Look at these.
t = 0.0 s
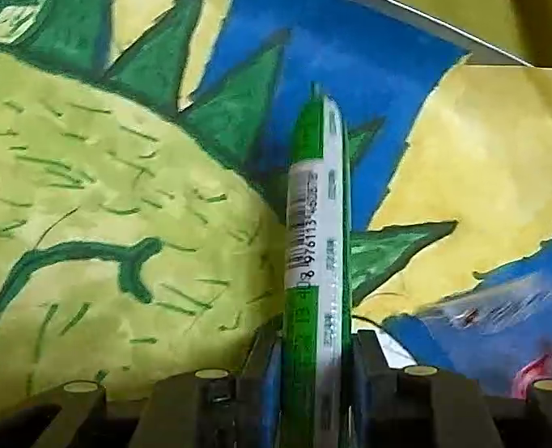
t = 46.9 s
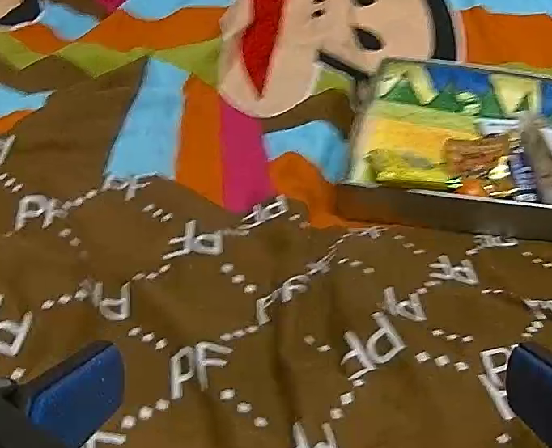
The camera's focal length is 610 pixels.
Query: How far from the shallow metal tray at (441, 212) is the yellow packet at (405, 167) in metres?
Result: 0.045 m
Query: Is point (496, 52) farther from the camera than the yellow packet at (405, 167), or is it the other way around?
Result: point (496, 52)
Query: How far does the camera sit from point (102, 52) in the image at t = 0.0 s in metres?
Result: 0.196 m
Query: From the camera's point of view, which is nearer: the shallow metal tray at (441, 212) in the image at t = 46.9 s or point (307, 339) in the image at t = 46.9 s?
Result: point (307, 339) in the image at t = 46.9 s
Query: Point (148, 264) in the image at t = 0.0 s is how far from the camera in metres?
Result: 0.172 m
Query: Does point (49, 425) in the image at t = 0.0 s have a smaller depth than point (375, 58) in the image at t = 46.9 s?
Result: yep
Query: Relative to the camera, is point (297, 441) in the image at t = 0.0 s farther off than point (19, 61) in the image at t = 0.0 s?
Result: nope
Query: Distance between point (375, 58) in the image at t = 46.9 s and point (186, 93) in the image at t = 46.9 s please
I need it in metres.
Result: 0.229 m
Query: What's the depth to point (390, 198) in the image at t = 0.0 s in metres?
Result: 0.215 m
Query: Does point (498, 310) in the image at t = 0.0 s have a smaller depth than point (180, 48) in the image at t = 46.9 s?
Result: yep
